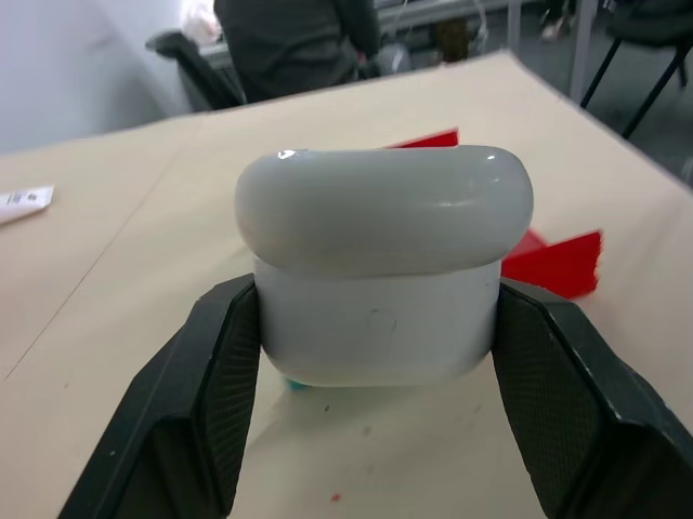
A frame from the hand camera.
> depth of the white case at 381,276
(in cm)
about 8.0 centimetres
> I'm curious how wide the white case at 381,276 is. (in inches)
about 2.0 inches
